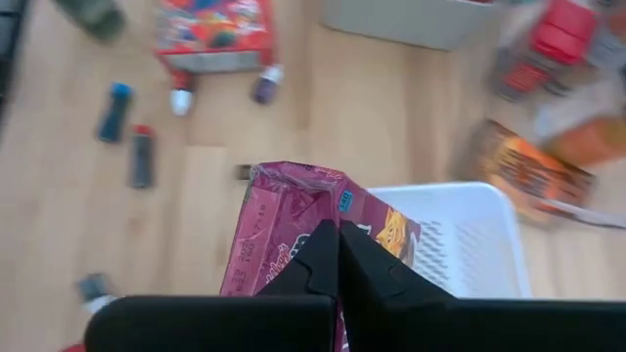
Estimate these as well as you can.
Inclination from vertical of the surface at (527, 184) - 57 deg
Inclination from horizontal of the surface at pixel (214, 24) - 3 deg
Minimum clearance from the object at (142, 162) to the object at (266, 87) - 113 millimeters
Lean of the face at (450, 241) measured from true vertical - 85 deg
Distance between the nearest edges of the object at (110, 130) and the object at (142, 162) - 19 millimeters
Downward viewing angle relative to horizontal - 76 deg
